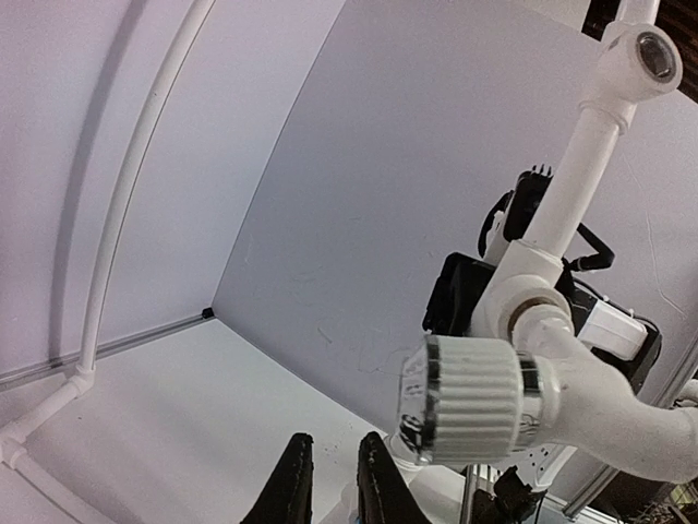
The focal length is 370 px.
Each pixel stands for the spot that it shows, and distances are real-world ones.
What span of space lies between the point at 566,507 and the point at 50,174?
119.5cm

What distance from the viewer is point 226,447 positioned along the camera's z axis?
1.753ft

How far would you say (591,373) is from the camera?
106mm

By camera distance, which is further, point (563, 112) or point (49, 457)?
point (563, 112)

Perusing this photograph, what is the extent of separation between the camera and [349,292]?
796mm

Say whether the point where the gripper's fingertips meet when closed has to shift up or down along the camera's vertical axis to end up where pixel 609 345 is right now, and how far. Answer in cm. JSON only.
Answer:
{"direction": "down", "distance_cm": 6.2}

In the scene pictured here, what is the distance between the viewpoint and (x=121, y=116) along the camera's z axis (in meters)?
0.43

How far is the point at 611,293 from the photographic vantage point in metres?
0.60

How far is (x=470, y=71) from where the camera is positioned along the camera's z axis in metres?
0.66

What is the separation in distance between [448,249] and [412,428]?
2.132ft

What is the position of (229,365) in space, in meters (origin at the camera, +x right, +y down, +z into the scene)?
(-0.235, 0.233, 0.743)

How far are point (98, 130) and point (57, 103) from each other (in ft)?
0.25

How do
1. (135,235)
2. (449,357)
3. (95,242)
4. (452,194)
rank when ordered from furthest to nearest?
(452,194) → (135,235) → (95,242) → (449,357)

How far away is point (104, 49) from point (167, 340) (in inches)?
22.51

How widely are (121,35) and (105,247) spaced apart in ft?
0.91

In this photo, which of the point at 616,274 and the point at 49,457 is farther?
the point at 616,274

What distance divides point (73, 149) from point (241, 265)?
53.1cm

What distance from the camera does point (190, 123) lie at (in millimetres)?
573

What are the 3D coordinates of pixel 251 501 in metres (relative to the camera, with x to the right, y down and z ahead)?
(-0.130, 0.361, 0.453)

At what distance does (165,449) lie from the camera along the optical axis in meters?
0.47

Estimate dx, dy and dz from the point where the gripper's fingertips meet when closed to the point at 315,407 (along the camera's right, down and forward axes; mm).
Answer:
(-52, 270, 648)

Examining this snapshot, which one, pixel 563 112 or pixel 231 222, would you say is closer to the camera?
pixel 563 112

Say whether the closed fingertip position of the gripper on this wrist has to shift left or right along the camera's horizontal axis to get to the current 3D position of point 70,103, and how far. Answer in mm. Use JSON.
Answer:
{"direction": "left", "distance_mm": 343}

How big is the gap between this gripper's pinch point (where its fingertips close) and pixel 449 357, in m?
0.04

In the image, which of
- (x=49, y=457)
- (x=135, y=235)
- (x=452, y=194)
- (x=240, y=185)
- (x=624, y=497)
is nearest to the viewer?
(x=49, y=457)

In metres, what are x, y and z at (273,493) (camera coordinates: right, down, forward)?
(-0.014, 0.049, 0.065)

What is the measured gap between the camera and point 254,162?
79.0 cm
